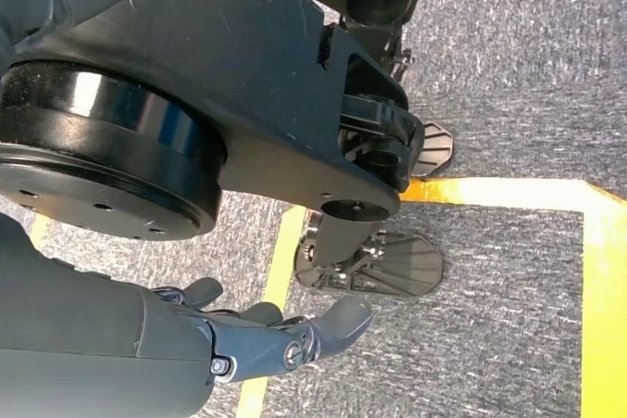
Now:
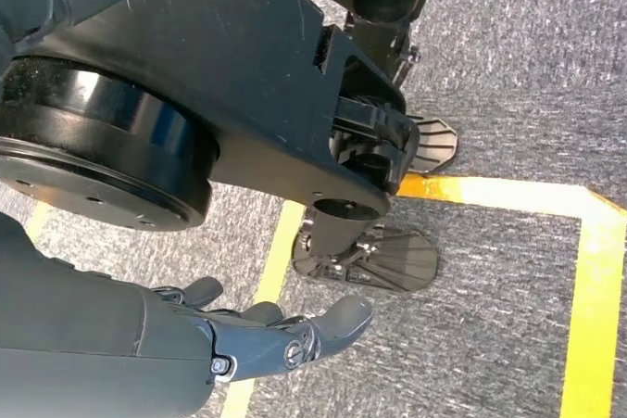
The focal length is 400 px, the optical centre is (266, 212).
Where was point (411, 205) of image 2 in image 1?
[412, 209]
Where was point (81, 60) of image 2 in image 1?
[85, 61]
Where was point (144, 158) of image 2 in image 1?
[152, 159]
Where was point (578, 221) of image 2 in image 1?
[580, 214]
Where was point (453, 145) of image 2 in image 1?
[449, 147]
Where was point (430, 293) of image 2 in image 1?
[437, 296]
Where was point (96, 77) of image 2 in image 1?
[100, 78]
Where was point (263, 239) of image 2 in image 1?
[264, 253]
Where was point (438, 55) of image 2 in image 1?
[427, 60]
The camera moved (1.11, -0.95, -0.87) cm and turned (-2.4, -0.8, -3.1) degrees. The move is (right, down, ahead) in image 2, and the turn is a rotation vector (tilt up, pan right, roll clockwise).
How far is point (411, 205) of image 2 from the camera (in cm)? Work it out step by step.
Same point in image 1: (412, 209)
Lens distortion: small
Without the rotation = (412, 209) rotated by (2.4, 0.8, 3.1) degrees = (419, 200)
Shift in x = 419 − 411 = 8 px, too small to triangulate
Estimated depth ≈ 80.5 cm
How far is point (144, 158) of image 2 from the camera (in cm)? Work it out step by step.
Same point in image 1: (152, 159)
Lens distortion: small
Without the rotation = (152, 159) rotated by (2.4, 0.8, 3.1) degrees = (161, 136)
Shift in y = 136 − 158 = -22 px
Pixels from centre = 136 − 212 = -76 px
Depth = (focal length × move down − pixels from centre × move ahead) / shift = (400 × (-0.95) − (-76) × (-0.87)) / (-22) = (-380 − 66.12) / (-22) = -446.12 / (-22) = 20.3 cm
